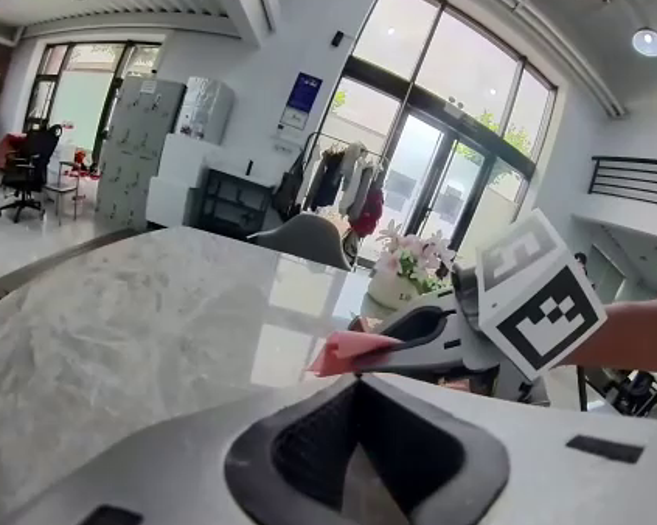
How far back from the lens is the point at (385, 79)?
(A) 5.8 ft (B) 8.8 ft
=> B
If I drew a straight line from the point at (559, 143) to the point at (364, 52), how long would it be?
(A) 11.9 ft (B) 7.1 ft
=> A
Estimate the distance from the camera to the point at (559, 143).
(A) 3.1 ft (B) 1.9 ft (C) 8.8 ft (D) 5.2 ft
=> C
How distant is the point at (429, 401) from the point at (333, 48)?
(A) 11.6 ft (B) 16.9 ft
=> A
